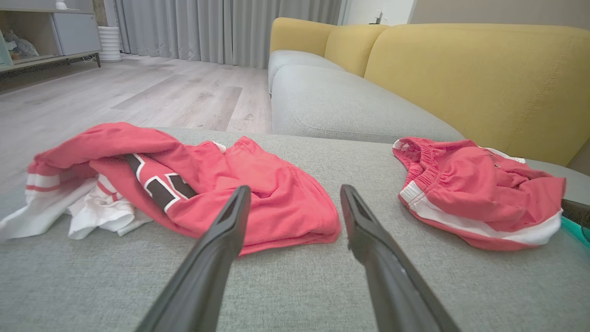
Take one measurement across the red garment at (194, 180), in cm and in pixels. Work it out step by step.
Physical span ≈ 22.3 cm
Edges: (66, 142), (339, 224)
Span in the image = √((339 − 66)² + (224 − 142)²) = 285 px
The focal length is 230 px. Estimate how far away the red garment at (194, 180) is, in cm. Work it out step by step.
Depth = focal length × physical span ÷ span in the image = 230 × 22.3 ÷ 285 = 18.0 cm
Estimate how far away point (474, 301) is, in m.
0.167
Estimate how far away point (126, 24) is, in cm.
286.9
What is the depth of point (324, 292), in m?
0.160
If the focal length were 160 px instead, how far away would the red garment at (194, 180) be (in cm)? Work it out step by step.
Depth = focal length × physical span ÷ span in the image = 160 × 22.3 ÷ 285 = 12.5 cm
